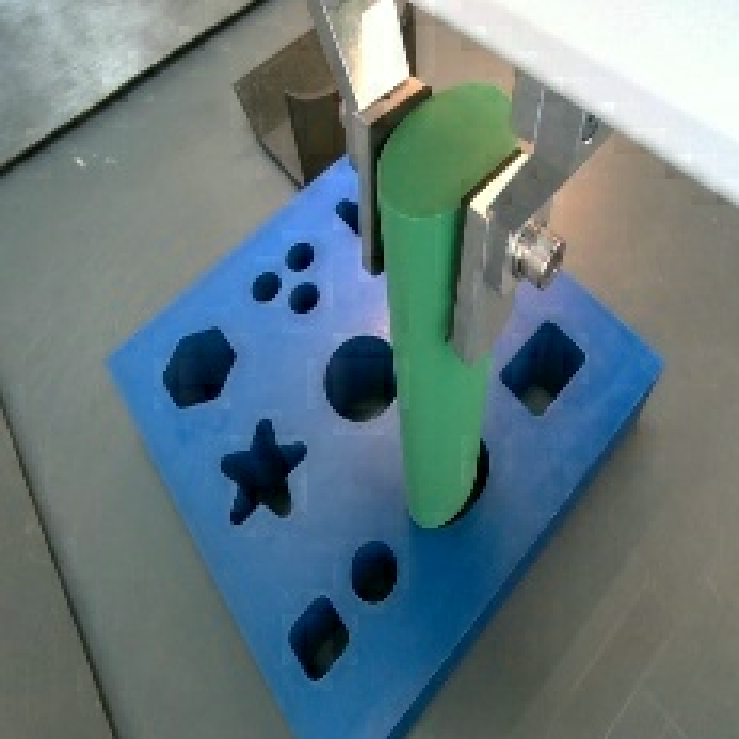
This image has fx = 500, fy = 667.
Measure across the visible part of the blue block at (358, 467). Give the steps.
Physical size: about 23.7 cm
Opposite edges: (157, 317), (514, 583)
Apparent size = sqrt((514 - 157)^2 + (583 - 317)^2) = 445 px
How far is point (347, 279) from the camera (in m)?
0.31
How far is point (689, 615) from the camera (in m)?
0.26
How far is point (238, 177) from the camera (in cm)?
43.0
